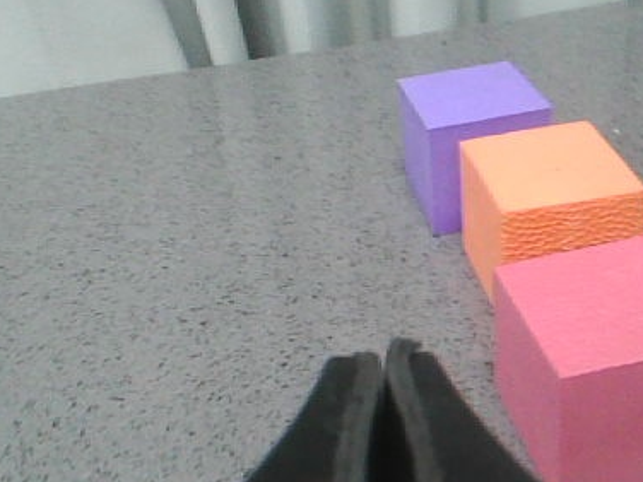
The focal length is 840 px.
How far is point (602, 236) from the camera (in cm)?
33.4
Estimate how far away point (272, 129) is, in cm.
53.2
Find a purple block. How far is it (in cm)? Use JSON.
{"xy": [455, 106], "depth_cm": 40.2}
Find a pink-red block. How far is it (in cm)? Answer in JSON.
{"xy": [619, 359], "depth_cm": 25.1}
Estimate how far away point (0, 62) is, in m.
0.603
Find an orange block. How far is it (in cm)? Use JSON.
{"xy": [551, 188], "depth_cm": 33.2}
